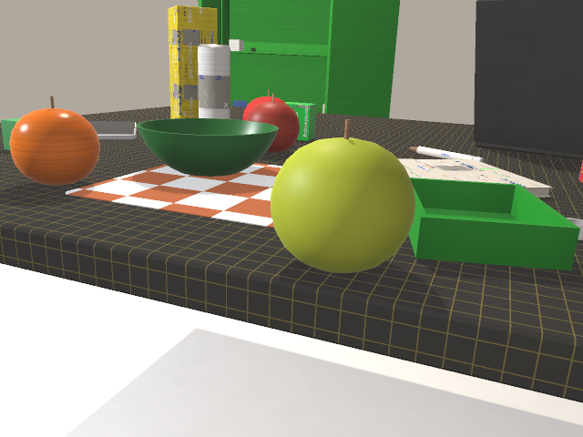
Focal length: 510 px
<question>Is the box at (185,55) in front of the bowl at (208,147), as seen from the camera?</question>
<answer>no</answer>
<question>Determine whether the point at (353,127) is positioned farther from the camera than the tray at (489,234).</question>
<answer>yes</answer>
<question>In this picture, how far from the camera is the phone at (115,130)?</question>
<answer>28.7 inches</answer>
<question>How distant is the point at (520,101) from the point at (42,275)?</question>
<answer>65.3 inches</answer>
